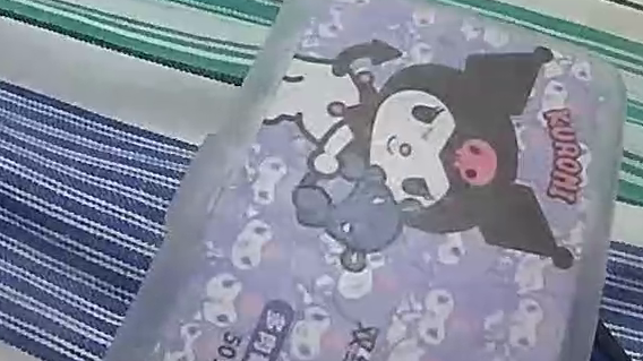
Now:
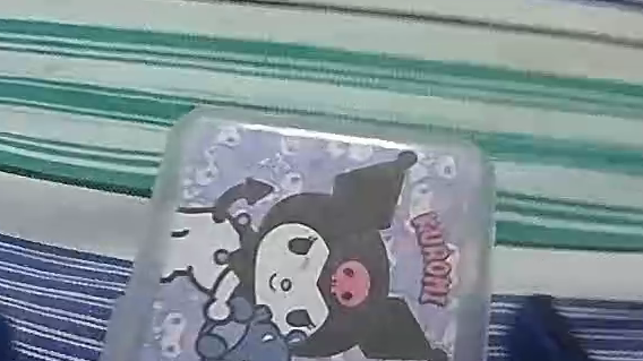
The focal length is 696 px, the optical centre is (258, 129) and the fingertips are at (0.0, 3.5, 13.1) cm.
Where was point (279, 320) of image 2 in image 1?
[394, 185]
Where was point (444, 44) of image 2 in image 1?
out of view
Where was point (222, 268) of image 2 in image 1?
[336, 121]
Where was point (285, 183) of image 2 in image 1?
[414, 52]
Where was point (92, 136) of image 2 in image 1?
[176, 20]
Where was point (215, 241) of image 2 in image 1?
[331, 93]
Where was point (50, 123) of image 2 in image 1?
[133, 4]
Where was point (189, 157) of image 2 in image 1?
[312, 11]
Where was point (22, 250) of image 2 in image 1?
[75, 119]
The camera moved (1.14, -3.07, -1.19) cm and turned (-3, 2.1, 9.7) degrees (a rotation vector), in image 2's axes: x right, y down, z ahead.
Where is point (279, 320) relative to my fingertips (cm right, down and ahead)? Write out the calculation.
Same point in image 1: (394, 185)
Lens distortion: small
With the camera's turn undone = (394, 185) rotated by (3, -2.1, -9.7) degrees = (372, 127)
Shift in y = 127 - 320 = -193 px
Pixels from centre = 127 - 129 = -2 px
Depth = (focal length * move down - pixels from centre * move ahead) / shift = (696 * (-3.07) - (-2) * (-1.19)) / (-193) = (-2136.72 - 2.38) / (-193) = -2139.1 / (-193) = 11.1 cm
Right of the camera = (x - centre x) * depth / focal length = (279 - 258) * 11.1 / 696 = 0.3 cm
Down from the camera = (y - centre y) * depth / focal length = (320 - 129) * 11.1 / 696 = 3.0 cm
Offset = (right, down, depth) - fingertips = (0.3, 3.0, 11.1) - (0.0, 3.5, 13.1) = (0.3, -0.5, -2.0) cm
Between the fingers? yes
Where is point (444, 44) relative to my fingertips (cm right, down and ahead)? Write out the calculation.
Same point in image 1: out of view, so can't triangulate
Depth: about 17.5 cm
Right of the camera = (x - centre x) * depth / focal length = (444 - 258) * 17.5 / 696 = 4.7 cm
Down from the camera = (y - centre y) * depth / focal length = (44 - 129) * 17.5 / 696 = -2.1 cm
Offset = (right, down, depth) - fingertips = (4.7, -2.1, 17.5) - (0.0, 3.5, 13.1) = (4.7, -5.6, 4.4) cm
Between the fingers? no
